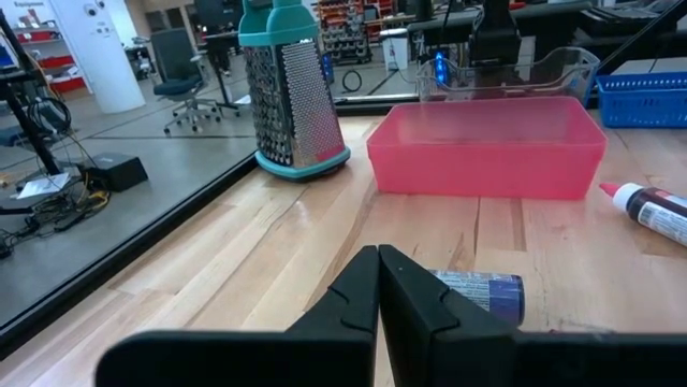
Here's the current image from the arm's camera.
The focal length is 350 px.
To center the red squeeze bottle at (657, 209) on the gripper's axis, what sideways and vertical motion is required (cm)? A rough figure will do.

To line the gripper up with the red squeeze bottle at (657, 209) in its own frame, it should move 26 cm right and 6 cm down.

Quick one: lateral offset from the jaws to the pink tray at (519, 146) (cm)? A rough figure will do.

I need to move sideways to line up with the pink tray at (519, 146), and the move is 16 cm right.

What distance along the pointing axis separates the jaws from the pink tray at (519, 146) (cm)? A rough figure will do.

Counting only the direction the gripper points, the pink tray at (519, 146) is ahead of the jaw tips by 25 cm.

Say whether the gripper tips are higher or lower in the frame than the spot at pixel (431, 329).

The gripper tips are higher in the frame.

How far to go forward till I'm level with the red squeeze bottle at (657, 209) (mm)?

In the pointing direction, the distance still to close between the jaws and the red squeeze bottle at (657, 209) is 182 mm.

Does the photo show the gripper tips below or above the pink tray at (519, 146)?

The gripper tips appear below the pink tray at (519, 146) in the photo.

